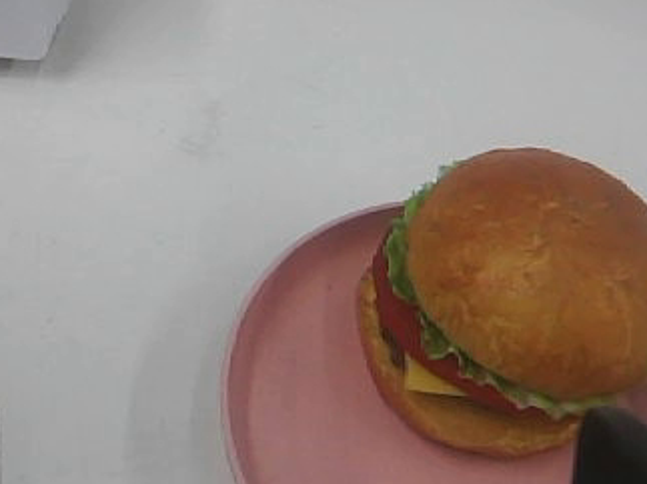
Give the depth of the tall round burger at column 521, row 301 relative to the camera. Answer: Close to 32.9 cm.
Which one is less deep in the scene, the surface at column 409, row 23 or the surface at column 207, row 263? Answer: The surface at column 207, row 263 is closer to the camera.
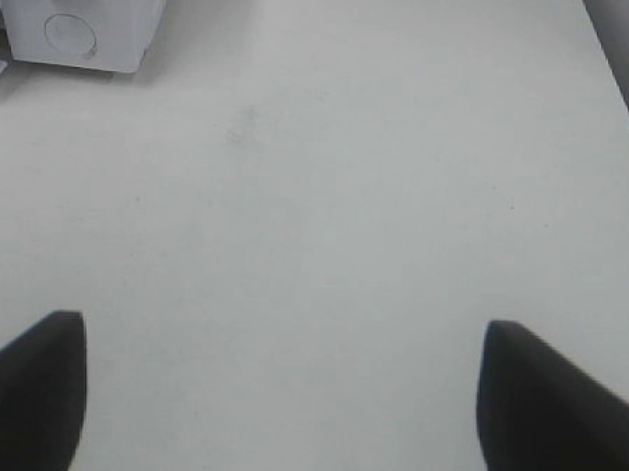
Give the depth of the counter at column 334, row 152 relative to the camera. Answer: Close to 49.1 cm.
Which one is less deep in the scene, the surface at column 375, row 127 or the surface at column 544, row 436? Answer: The surface at column 544, row 436 is closer to the camera.
